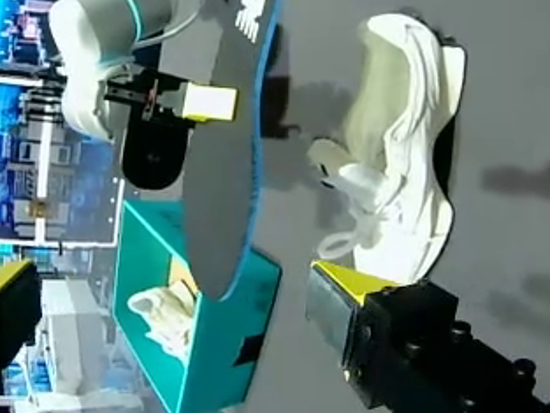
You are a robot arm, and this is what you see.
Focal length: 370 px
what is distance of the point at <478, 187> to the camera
Approximately 34.8 cm

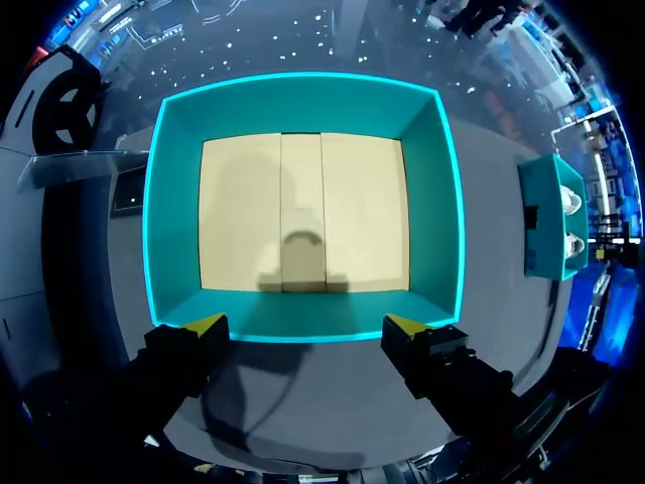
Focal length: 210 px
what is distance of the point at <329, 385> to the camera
Approximately 34.0 cm

